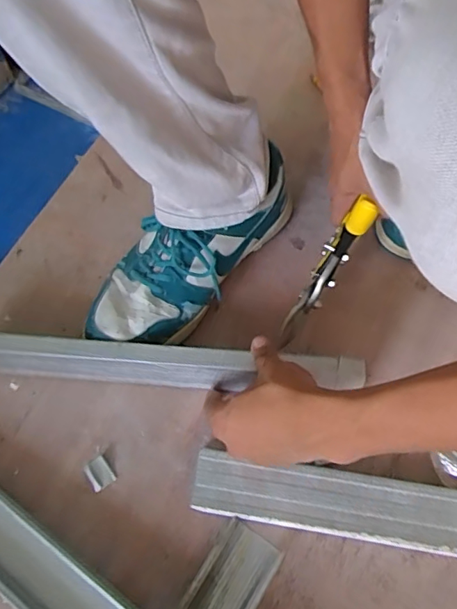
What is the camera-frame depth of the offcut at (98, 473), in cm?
45.0
